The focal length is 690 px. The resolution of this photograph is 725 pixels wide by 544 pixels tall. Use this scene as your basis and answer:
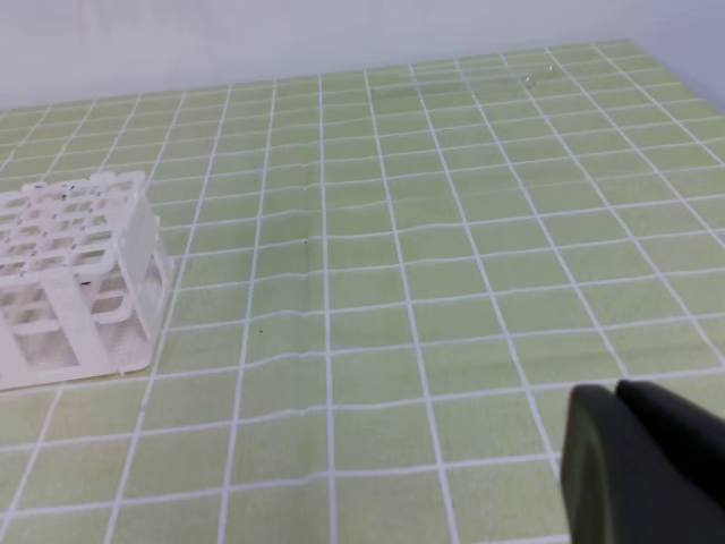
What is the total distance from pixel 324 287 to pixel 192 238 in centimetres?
11.7

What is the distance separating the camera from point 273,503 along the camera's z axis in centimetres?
28.6

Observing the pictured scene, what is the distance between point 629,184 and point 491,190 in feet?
0.305

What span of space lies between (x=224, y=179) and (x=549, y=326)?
0.956 ft

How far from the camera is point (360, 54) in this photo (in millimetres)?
731

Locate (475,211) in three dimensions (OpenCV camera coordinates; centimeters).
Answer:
(8.4, -5.4, 46.6)

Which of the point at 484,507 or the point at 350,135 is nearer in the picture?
the point at 484,507

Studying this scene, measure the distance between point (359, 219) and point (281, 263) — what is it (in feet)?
0.228

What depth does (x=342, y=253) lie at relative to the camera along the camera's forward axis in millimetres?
439

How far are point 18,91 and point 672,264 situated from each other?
67.4 cm

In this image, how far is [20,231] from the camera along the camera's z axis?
0.359m

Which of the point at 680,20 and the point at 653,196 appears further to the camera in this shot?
the point at 680,20

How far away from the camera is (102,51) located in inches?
28.53

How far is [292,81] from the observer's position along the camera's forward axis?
2.352ft

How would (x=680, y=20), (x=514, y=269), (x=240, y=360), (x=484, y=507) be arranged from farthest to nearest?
(x=680, y=20) → (x=514, y=269) → (x=240, y=360) → (x=484, y=507)

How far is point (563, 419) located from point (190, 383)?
0.181 m

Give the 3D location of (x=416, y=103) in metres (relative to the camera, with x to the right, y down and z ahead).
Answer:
(0.060, -0.173, 0.634)

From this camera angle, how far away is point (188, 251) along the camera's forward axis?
457 millimetres

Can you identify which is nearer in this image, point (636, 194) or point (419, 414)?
point (419, 414)

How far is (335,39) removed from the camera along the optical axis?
28.39 inches

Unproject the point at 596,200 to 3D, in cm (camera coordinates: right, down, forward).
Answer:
(16.4, -6.1, 46.3)

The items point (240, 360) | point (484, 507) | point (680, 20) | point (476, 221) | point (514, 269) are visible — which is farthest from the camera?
point (680, 20)

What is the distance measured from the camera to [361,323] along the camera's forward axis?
378 mm
